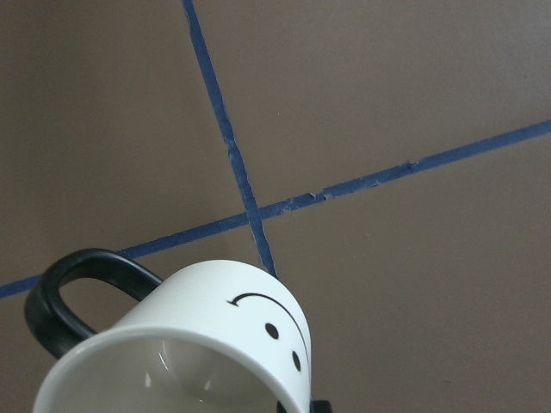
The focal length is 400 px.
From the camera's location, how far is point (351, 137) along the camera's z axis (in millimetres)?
319

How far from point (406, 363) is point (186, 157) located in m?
0.238

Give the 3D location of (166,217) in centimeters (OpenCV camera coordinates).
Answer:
(-8.8, 0.7, 32.1)

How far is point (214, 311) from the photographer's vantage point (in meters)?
0.126

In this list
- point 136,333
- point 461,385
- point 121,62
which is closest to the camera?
point 136,333

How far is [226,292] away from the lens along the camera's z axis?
14.2 centimetres

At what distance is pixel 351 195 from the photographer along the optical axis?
12.48 inches

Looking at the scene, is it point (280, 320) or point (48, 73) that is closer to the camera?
point (280, 320)

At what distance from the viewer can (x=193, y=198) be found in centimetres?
32.1

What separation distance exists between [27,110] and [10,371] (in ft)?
0.699

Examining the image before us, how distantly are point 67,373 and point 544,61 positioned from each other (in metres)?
0.378

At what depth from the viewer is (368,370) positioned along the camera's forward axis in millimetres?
311

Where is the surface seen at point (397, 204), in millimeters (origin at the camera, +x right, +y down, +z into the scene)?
(96, -3, 315)

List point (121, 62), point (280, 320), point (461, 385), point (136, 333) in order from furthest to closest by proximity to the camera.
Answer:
point (121, 62) > point (461, 385) > point (280, 320) > point (136, 333)

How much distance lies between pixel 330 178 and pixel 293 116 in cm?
5.8

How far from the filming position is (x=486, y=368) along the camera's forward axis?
308 millimetres

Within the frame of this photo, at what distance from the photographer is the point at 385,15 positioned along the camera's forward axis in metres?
0.323

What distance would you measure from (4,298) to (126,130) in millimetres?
169

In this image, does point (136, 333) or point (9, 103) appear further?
point (9, 103)

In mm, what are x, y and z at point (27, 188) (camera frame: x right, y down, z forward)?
(-203, -17, 326)

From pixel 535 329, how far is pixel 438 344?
76 millimetres

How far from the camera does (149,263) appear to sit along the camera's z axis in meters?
0.320
